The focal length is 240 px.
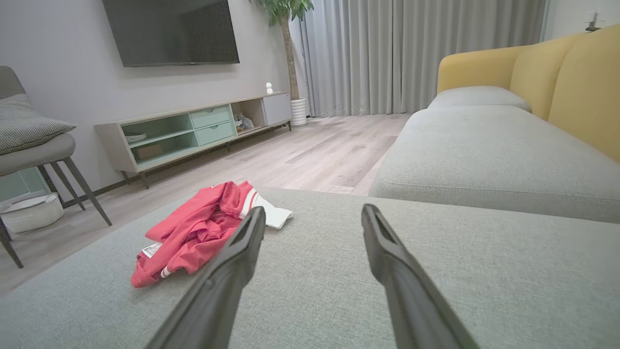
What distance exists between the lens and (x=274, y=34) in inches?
123.61

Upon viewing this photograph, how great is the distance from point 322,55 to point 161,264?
396.2cm

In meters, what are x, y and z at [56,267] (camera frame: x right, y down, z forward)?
(-0.420, 0.122, 0.375)

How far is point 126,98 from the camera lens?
1.85m

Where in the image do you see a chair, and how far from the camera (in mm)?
(43, 150), 1077 mm

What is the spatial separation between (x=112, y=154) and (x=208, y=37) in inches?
55.99

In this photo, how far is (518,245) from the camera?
26.4 centimetres

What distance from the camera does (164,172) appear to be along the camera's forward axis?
82.82 inches

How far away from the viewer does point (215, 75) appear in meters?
2.50

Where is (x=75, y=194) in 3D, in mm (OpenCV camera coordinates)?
(-1567, 5, 1540)

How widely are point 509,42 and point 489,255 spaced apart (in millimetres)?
3496

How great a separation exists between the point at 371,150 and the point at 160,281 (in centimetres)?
187.1

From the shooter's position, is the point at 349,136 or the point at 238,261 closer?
the point at 238,261

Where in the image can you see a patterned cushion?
[29,123]

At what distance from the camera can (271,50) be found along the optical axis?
313.0 cm

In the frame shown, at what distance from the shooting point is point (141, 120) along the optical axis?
167.4 centimetres

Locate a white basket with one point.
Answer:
(31,213)

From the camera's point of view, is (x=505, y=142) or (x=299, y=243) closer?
(x=299, y=243)

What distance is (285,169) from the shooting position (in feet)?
5.81

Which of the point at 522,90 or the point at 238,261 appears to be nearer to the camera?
the point at 238,261
